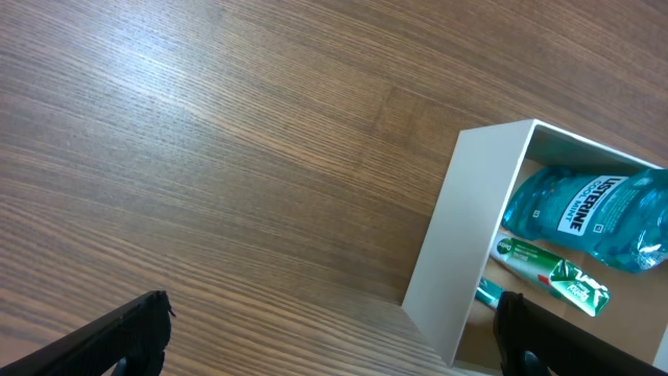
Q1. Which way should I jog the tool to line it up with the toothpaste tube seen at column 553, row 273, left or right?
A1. It's right for the toothpaste tube seen at column 553, row 273.

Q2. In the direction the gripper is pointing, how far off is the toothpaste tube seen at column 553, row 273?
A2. About 130 millimeters along the axis.

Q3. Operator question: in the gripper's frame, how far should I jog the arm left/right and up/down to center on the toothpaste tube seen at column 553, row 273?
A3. It's 167 millimeters right and 97 millimeters down in the gripper's frame.

